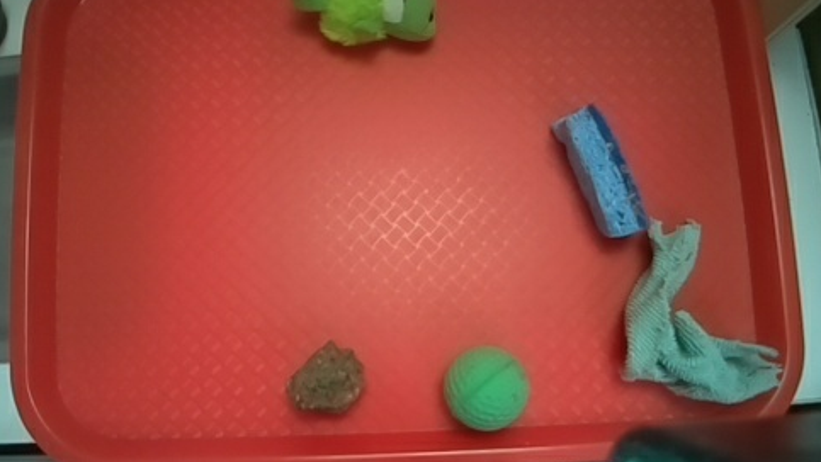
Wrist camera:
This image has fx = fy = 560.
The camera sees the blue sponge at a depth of 0.274 m.
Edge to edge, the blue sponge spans 0.025 m.
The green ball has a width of 0.039 m.
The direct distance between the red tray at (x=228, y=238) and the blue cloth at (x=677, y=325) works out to 0.237 m.
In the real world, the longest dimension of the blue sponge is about 0.068 m.
